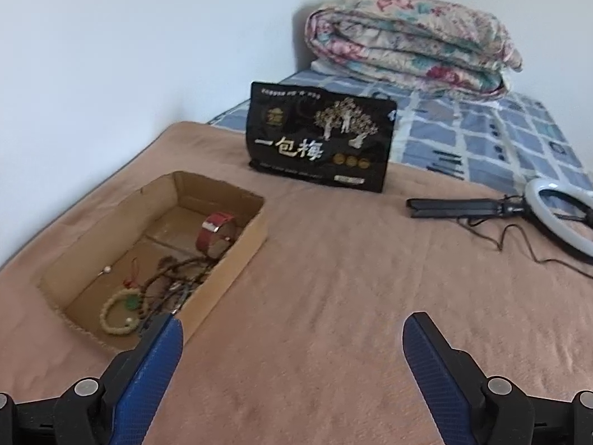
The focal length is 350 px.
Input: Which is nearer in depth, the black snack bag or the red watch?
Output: red watch
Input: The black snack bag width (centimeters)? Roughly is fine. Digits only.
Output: 15
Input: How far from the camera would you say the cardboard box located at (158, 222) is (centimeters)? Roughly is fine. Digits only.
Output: 47
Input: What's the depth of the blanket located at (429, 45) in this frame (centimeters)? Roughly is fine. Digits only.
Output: 96
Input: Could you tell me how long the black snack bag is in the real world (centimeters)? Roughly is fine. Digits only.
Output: 23
